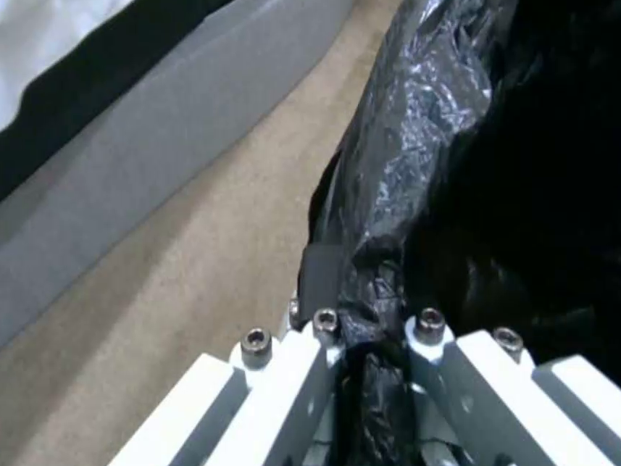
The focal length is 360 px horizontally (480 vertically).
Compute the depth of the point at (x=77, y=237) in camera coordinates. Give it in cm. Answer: Its depth is about 50.6 cm.
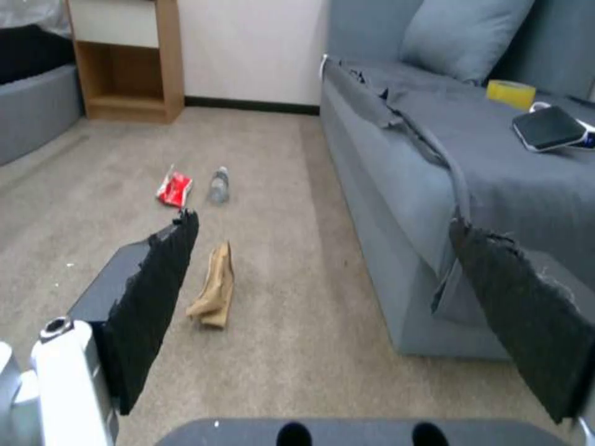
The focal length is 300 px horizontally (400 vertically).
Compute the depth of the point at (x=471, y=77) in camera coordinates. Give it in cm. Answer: Its depth is about 104.7 cm.
